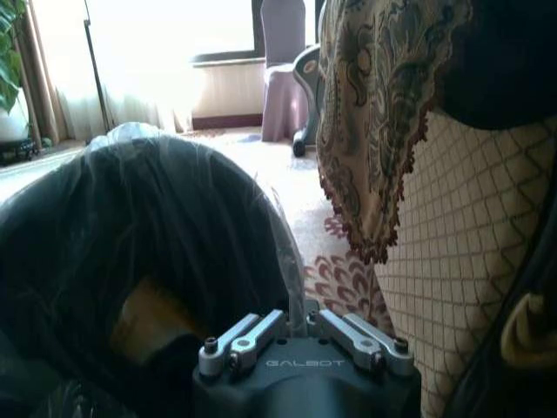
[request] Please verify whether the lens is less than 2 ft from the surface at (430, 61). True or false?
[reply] true
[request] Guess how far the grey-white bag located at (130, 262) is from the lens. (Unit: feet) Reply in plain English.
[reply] About 0.7 ft from the camera.
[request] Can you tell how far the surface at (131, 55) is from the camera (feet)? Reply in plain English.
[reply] About 8.6 ft.
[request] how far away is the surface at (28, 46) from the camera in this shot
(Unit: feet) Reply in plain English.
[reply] About 8.1 ft from the camera.
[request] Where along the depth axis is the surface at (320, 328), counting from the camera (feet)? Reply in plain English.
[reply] That's 0.6 ft.
